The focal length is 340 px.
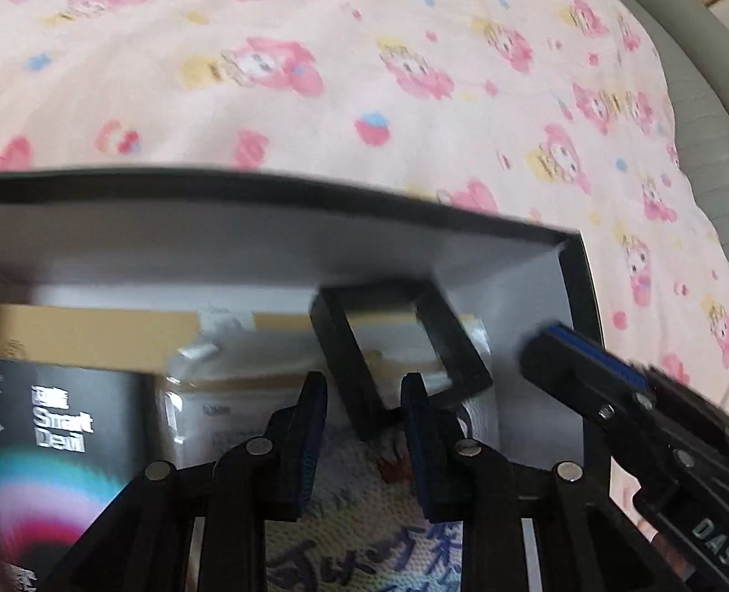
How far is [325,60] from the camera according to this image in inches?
8.84

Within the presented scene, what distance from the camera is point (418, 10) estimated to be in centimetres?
30.1

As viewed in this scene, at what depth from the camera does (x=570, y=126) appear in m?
0.330

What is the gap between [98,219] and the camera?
76 millimetres

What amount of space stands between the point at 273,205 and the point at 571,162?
36.5 cm

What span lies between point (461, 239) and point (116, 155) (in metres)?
0.182

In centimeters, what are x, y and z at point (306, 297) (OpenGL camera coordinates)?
(-2.9, -0.1, -16.6)

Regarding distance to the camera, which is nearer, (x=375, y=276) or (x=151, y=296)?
(x=151, y=296)

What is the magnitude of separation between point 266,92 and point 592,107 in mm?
439

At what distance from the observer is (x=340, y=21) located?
0.248m

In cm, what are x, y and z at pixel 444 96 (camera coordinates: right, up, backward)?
(7.7, 19.0, -27.9)

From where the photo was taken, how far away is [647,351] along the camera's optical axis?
261 mm

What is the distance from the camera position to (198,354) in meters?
0.121

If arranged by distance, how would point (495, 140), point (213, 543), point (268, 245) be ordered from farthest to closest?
point (495, 140) > point (268, 245) > point (213, 543)

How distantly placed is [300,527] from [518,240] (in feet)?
0.514

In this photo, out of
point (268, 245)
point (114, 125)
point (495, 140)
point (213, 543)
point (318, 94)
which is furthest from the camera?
point (495, 140)

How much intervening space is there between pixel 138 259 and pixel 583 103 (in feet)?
1.715

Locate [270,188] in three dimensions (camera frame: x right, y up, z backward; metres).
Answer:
(-0.025, 0.028, -0.085)

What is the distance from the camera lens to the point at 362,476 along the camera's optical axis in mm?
135

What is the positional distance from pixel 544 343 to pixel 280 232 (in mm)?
96

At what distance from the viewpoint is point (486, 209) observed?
0.823ft

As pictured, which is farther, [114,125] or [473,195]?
[473,195]
